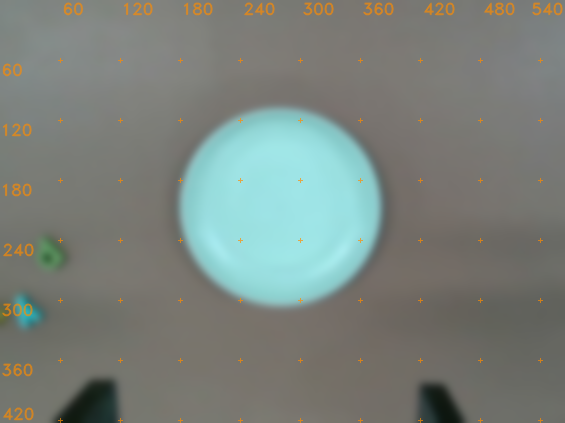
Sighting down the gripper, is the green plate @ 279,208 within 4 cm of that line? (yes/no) Yes
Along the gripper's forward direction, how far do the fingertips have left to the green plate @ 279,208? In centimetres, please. 37.0
